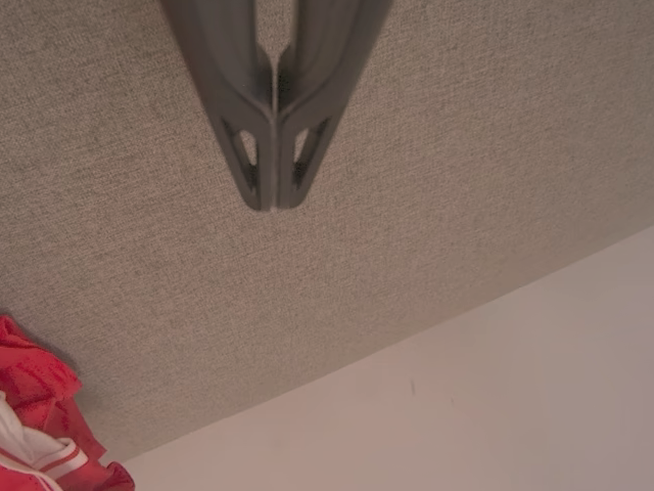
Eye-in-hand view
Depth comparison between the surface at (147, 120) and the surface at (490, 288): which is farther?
The surface at (490, 288).
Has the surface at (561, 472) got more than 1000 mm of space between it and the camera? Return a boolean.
False
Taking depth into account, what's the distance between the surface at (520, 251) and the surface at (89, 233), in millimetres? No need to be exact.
336 mm.
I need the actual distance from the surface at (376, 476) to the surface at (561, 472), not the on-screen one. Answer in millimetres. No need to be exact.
205 mm.
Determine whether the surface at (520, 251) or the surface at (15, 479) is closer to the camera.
The surface at (15, 479).
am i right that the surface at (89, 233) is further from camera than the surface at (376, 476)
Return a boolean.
False
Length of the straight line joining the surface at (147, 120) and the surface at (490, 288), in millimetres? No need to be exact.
378 mm.
